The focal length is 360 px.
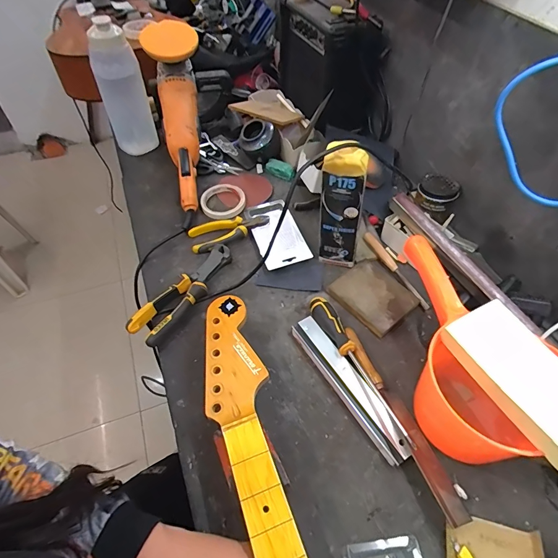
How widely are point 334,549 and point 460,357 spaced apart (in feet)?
0.844

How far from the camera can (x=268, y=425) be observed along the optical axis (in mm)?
481

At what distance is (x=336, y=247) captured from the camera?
62.1 centimetres

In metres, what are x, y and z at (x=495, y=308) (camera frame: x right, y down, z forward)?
(0.250, 0.034, 0.413)

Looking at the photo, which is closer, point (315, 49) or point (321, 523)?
point (321, 523)

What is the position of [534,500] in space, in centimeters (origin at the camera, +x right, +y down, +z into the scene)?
(30.7, 26.6, 43.1)

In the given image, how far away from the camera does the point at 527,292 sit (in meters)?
0.578

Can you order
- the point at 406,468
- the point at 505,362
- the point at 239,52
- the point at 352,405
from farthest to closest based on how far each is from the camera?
the point at 239,52
the point at 352,405
the point at 406,468
the point at 505,362

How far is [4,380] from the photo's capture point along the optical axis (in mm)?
1394

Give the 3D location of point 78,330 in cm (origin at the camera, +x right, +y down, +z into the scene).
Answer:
(-82.1, 20.9, 147.2)

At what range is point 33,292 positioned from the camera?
1.569 meters

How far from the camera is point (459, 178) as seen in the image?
25.41 inches

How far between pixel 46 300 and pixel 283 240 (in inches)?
52.36

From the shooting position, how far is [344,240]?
60.5 cm

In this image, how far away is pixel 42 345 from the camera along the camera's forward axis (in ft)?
4.792

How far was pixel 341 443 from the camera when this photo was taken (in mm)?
469

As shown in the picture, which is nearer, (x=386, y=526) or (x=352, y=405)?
(x=386, y=526)

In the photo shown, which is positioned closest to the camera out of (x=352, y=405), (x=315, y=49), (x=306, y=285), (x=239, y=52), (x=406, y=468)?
(x=406, y=468)

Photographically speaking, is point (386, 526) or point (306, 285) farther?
point (306, 285)

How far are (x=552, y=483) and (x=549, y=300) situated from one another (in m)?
0.247

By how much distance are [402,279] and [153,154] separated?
0.658 meters

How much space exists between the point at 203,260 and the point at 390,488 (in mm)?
455

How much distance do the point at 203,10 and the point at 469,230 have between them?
139.9cm
